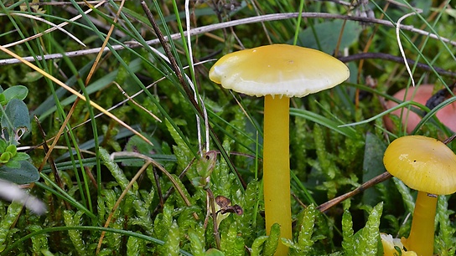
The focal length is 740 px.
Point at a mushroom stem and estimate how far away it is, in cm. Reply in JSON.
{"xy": [277, 171], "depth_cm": 19.4}
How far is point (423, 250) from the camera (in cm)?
20.9
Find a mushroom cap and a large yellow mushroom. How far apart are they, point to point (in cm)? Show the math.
Mushroom cap: at (278, 71), depth ≈ 17.4 cm
Large yellow mushroom: at (277, 91), depth ≈ 17.1 cm
Gap in the image plane ≈ 0.5 cm
Depth gap = 17.4 - 17.1 = 0.3 cm
Total distance = √(gap in the image plane² + depth gap²) = √(0.5² + 0.3²) = 0.6 cm
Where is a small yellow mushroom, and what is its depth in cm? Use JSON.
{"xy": [426, 180], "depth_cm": 19.0}
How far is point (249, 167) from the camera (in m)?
0.242
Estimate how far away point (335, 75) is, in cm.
17.6
